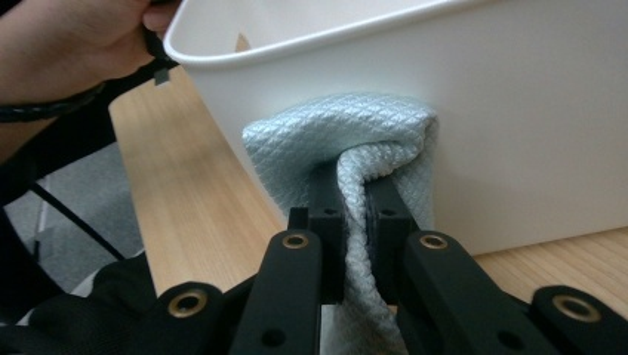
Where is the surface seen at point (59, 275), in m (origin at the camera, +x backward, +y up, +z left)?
(-1.122, -0.348, 0.891)

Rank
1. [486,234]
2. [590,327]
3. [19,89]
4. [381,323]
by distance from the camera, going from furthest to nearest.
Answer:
[19,89]
[486,234]
[381,323]
[590,327]

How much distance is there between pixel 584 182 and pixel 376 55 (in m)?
0.12

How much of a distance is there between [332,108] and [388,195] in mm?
28

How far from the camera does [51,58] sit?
0.21 metres

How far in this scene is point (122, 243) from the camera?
3.650ft

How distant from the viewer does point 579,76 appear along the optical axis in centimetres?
10.9

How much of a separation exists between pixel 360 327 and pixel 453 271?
3.0 cm

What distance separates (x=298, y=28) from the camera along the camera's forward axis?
0.795 ft

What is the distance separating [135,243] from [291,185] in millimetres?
1187

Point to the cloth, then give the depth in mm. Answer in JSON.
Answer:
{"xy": [341, 139], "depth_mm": 92}

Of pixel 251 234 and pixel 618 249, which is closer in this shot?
pixel 618 249

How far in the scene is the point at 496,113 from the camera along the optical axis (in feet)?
0.39

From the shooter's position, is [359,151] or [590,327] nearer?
[590,327]

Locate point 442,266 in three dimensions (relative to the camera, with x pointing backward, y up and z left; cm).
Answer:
(-6.2, -1.7, -2.5)

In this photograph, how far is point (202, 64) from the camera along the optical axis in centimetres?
9.8

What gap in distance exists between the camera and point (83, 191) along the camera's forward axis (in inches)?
54.07

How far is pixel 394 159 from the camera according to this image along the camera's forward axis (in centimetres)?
9.5
